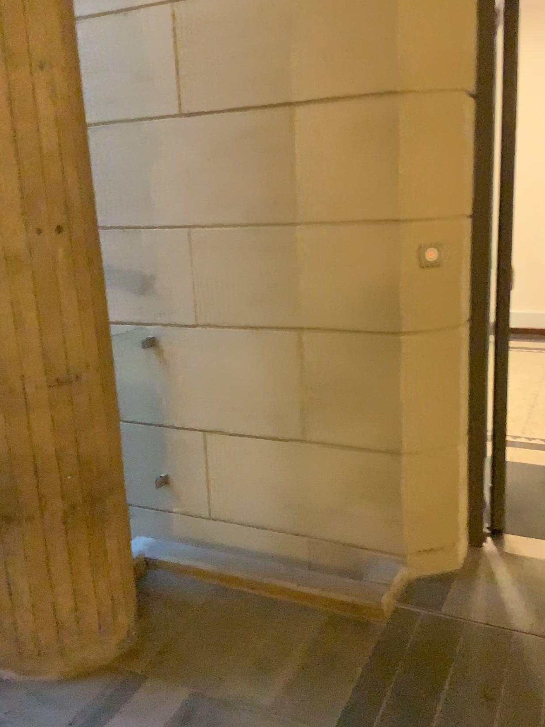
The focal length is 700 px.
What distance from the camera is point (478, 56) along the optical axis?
233 centimetres

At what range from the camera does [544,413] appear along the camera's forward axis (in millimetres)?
4244

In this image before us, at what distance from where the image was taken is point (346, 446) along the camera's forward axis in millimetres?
2591

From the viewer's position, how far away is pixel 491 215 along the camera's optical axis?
2481 mm

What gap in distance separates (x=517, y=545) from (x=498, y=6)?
79.3 inches

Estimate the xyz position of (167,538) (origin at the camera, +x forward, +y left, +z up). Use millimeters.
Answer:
(3032, 449, -752)

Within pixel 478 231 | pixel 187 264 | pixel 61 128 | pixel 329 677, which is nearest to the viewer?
pixel 61 128

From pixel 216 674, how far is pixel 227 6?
2.17 m

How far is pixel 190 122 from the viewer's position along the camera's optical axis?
2534mm

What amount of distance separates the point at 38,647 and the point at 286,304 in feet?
4.55

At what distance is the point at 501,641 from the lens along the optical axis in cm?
222

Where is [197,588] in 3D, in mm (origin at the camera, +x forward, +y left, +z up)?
(2601, 276, -826)

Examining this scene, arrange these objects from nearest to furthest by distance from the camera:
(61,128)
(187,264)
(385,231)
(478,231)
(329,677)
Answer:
(61,128), (329,677), (385,231), (478,231), (187,264)

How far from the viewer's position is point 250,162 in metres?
2.47

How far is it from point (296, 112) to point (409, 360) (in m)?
0.93

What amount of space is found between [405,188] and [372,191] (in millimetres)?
108

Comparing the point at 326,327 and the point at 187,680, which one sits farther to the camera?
the point at 326,327

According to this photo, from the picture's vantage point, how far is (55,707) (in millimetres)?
2072

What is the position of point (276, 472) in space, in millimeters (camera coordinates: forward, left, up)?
(2756, -17, -428)

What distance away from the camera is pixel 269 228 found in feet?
8.22

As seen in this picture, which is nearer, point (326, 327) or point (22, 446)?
point (22, 446)

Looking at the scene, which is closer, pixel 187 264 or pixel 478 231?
pixel 478 231

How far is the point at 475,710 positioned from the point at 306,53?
206 centimetres
